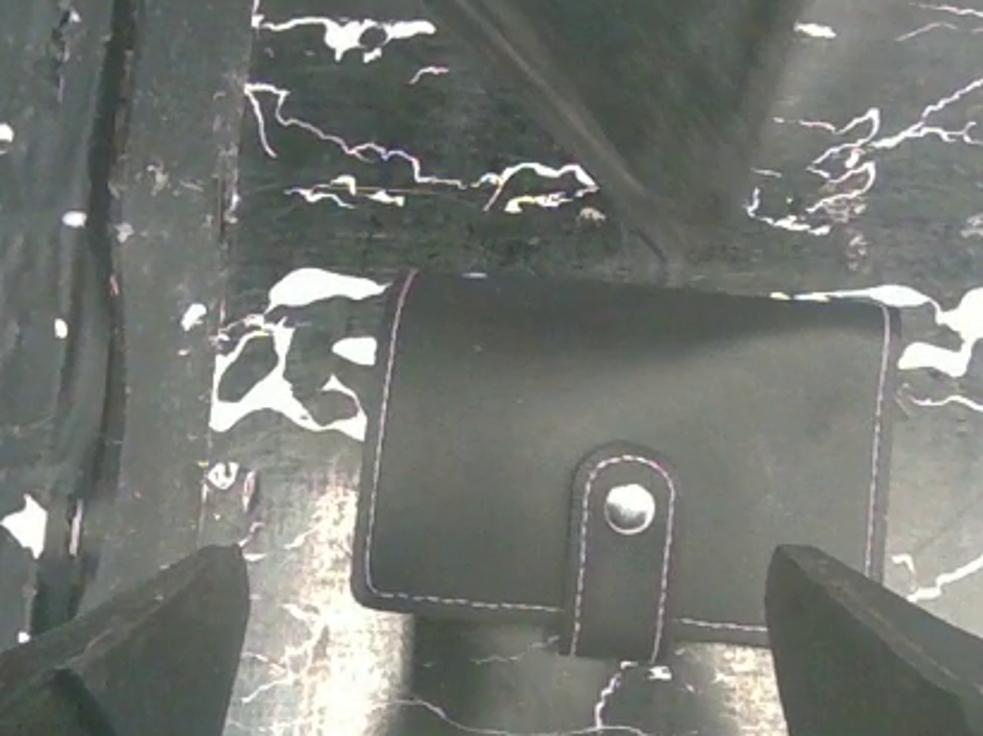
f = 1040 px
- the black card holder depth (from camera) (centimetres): 20.9
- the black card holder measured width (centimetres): 10.4
